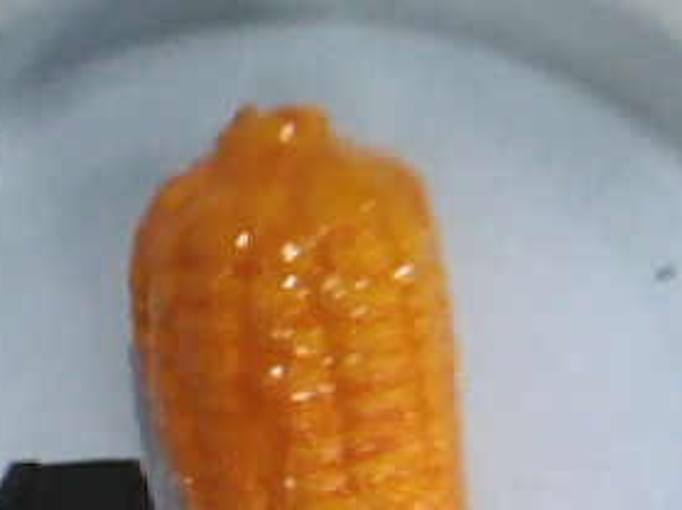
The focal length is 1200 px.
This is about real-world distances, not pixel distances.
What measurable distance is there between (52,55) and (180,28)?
2.0 cm

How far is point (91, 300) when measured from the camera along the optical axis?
19.2 cm

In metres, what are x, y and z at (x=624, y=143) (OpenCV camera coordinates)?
(0.045, -0.018, 0.191)

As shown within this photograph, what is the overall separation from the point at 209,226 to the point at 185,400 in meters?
0.023

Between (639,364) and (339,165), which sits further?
(639,364)

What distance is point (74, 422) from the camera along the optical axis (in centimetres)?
19.6

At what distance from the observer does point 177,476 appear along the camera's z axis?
0.163m

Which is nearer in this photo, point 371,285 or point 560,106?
point 371,285

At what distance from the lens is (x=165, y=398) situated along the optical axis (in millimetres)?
160

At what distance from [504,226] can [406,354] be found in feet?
0.149

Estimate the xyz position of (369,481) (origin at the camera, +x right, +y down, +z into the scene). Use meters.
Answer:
(0.004, 0.029, 0.157)

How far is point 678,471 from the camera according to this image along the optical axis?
0.201 meters

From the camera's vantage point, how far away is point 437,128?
0.622ft

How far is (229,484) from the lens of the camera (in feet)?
0.515

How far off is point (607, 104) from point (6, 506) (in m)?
0.119

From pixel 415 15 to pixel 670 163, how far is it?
4.7 cm

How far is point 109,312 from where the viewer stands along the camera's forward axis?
0.193m

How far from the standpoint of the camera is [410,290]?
6.12 inches

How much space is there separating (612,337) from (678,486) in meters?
0.029

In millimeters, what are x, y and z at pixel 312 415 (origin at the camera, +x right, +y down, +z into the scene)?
(-4, 20, 154)

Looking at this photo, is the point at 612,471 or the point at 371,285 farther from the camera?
the point at 612,471
